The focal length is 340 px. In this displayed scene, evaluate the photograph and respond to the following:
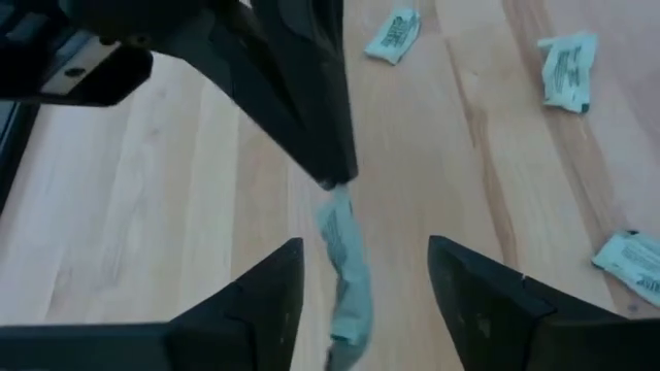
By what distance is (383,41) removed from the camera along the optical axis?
11.07 inches

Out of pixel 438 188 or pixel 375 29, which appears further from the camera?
pixel 375 29

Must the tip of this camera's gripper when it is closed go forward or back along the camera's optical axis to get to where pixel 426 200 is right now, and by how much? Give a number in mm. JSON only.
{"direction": "forward", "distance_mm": 110}

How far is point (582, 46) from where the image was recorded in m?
0.220

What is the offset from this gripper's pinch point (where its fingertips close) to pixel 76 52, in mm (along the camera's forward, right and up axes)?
(2, -97, 66)

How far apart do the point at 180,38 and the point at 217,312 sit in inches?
2.64

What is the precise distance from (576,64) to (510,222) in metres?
0.117

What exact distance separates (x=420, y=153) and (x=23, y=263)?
0.388 m

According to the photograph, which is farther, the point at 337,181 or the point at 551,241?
the point at 551,241

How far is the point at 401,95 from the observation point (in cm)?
25.8

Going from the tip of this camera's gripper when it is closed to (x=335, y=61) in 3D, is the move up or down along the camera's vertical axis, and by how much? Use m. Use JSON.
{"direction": "up", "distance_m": 0.053}

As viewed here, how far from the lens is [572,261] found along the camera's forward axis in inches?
7.07

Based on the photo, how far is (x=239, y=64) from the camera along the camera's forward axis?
83 mm

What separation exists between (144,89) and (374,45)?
259 mm

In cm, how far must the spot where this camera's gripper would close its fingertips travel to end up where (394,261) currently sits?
10.9

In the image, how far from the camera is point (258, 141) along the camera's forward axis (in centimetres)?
28.6

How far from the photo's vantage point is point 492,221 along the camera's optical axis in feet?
0.663

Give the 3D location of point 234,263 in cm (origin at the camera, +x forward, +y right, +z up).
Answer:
(24.9, -7.3, -5.5)

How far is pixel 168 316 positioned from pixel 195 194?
0.325 ft

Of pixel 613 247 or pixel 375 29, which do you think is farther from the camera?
pixel 375 29

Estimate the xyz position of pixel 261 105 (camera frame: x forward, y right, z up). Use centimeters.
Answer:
(8.5, -1.8, 2.1)

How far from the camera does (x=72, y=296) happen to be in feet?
0.943

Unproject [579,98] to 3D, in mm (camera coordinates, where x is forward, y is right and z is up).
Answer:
(211, 157, 58)

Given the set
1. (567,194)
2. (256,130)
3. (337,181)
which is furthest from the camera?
(256,130)

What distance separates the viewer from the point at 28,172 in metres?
0.378

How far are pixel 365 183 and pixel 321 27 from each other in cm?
15.9

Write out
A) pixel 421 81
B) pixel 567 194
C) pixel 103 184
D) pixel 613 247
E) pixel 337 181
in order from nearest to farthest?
pixel 337 181 → pixel 613 247 → pixel 567 194 → pixel 421 81 → pixel 103 184
